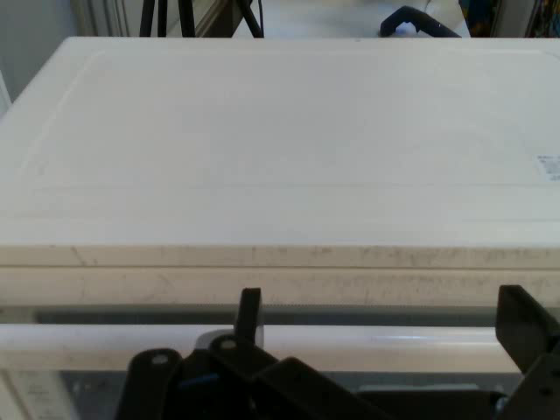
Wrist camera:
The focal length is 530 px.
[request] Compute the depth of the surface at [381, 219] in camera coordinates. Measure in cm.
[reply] 32.3cm.
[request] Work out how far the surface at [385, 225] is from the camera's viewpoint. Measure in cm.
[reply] 31.8cm.
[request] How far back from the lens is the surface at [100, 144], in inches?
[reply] 15.2in.
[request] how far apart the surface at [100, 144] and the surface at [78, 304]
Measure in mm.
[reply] 122mm.
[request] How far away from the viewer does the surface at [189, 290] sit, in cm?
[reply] 32.0cm.
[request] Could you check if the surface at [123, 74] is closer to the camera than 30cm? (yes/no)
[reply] No.
